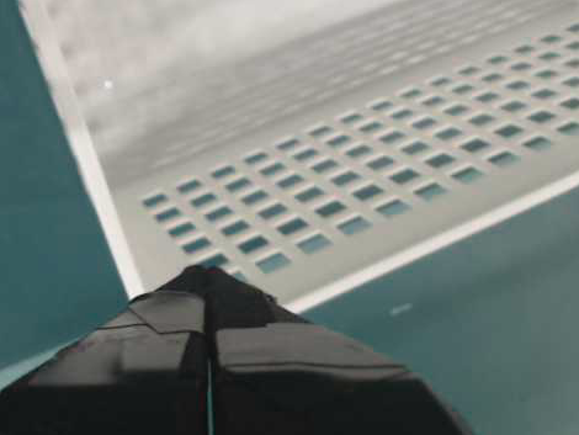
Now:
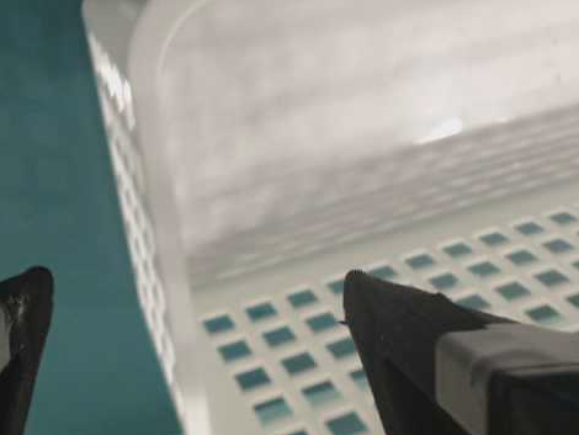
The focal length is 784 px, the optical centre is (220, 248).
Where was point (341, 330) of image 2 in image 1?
[254, 189]
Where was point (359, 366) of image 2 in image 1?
[267, 210]
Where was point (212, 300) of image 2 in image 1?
[148, 185]
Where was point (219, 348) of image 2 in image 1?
[155, 217]
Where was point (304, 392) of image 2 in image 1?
[223, 234]
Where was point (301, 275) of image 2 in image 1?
[222, 156]
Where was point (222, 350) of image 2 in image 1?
[157, 218]
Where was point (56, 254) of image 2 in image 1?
[9, 161]
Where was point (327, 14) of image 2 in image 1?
out of view
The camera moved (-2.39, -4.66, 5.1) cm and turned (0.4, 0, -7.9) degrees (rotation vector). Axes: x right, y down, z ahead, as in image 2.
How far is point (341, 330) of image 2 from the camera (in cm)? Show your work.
Same point in image 1: (254, 189)
Lens distortion: small
Corrected for the turn = (254, 189) rotated by (-0.4, 0, 7.9) degrees = (261, 200)
Shift in y = 200 - 330 = -130 px
Pixels from centre = 200 - 248 = -48 px
Depth = (focal length * move down - pixels from centre * move ahead) / shift = (784 * (-4.66) - (-48) * 5.1) / (-130) = (-3653.44 - (-244.8)) / (-130) = -3408.64 / (-130) = 26.2 cm
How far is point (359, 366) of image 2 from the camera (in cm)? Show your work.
Same point in image 1: (267, 210)
Lens distortion: small
Corrected for the turn = (267, 210) rotated by (-0.4, 0, 7.9) degrees = (271, 222)
Shift in y = 222 - 366 = -144 px
Pixels from centre = 222 - 248 = -26 px
Depth = (focal length * move down - pixels from centre * move ahead) / shift = (784 * (-4.66) - (-26) * 5.1) / (-144) = (-3653.44 - (-132.6)) / (-144) = -3520.84 / (-144) = 24.5 cm
